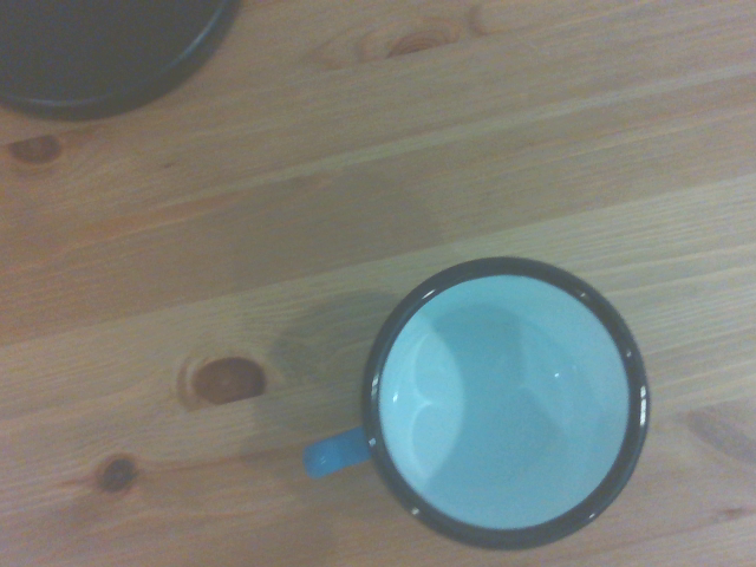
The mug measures 3.5 inches across.
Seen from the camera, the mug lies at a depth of 11.9 inches.
